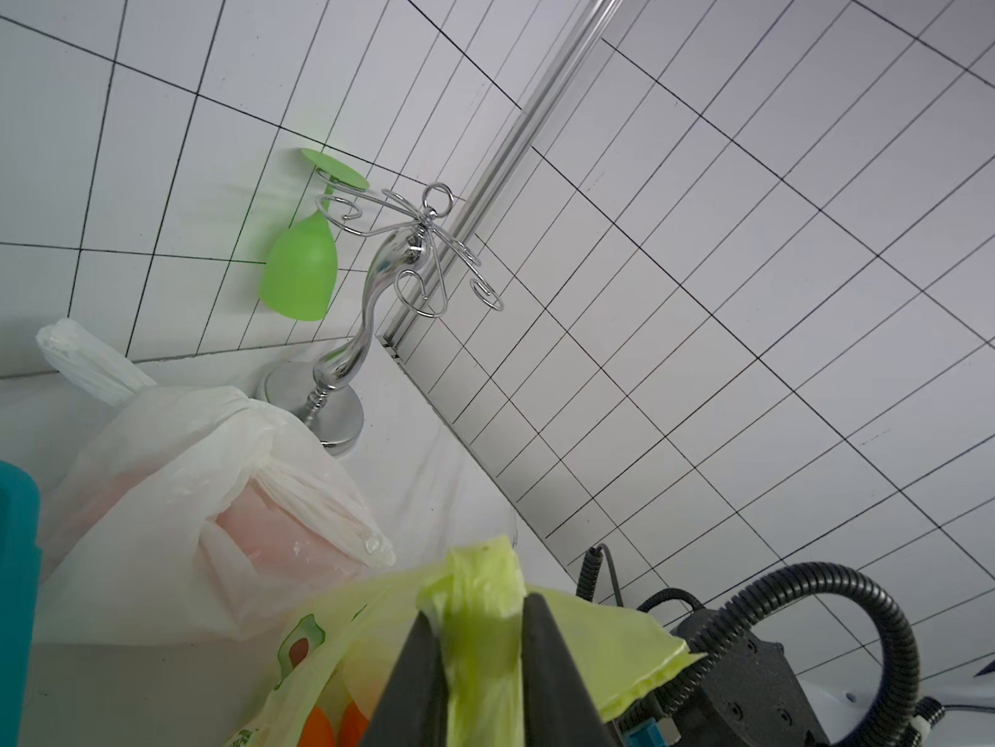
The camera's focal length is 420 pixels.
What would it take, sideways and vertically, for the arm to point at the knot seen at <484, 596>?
I'd say 0.2 centimeters right and 1.3 centimeters up.
